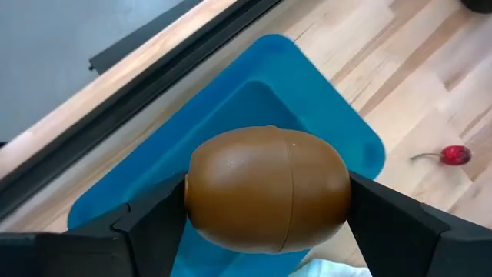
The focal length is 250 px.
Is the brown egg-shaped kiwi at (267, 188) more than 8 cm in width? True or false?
false
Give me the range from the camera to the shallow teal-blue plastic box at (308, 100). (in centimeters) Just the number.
20.4
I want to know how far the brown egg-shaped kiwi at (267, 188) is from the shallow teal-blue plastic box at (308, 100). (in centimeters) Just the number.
13.9
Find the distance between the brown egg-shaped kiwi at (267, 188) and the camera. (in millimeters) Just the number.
81
